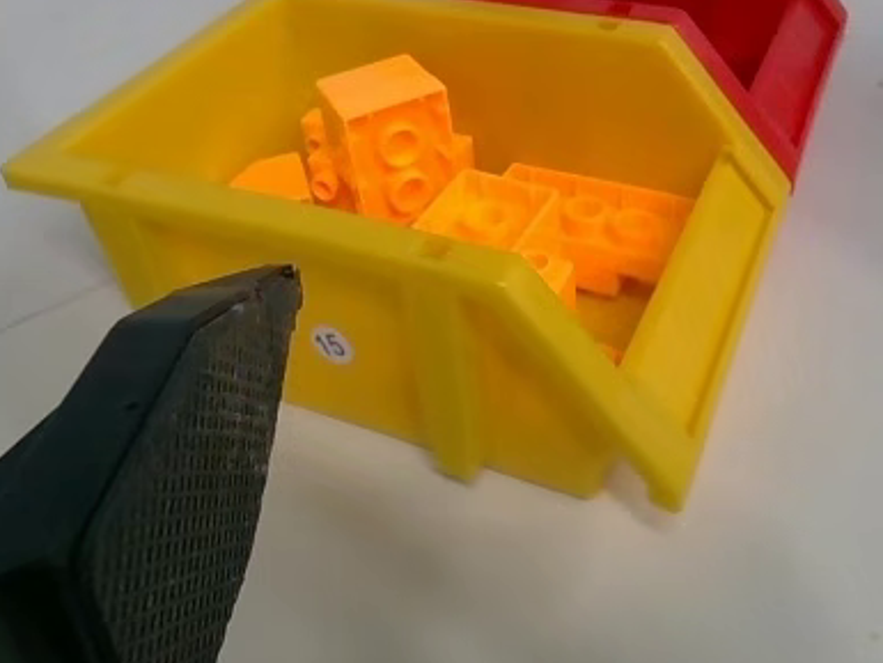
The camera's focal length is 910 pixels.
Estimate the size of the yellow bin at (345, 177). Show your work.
True size ≈ 17.4 cm
Endpoints: (107, 96), (743, 313)
Size in the image = √((743 − 107)² + (313 − 96)²) = 672 px
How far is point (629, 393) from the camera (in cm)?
18.5
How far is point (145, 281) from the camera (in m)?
0.231
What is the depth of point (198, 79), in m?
0.259
